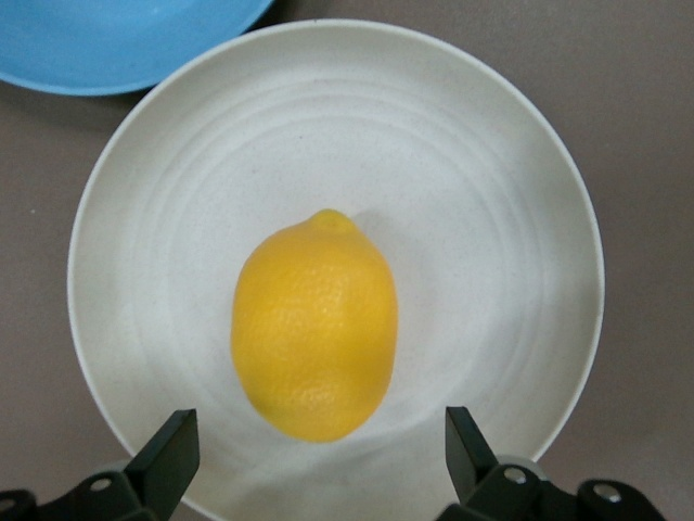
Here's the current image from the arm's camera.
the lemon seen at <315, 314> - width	58 millimetres
